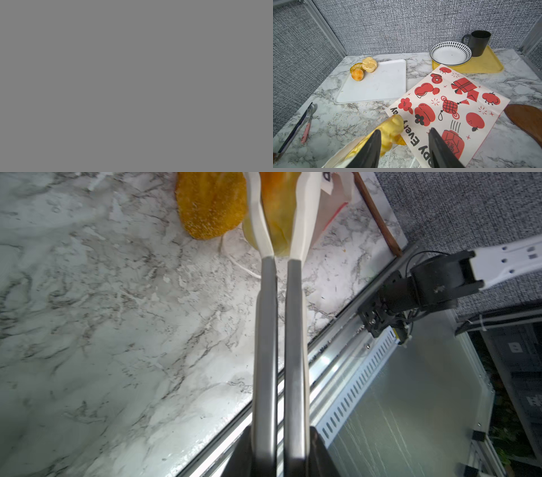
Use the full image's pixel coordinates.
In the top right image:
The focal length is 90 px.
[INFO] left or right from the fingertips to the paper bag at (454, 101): Right.
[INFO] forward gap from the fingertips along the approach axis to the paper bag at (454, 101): 5.9 in.
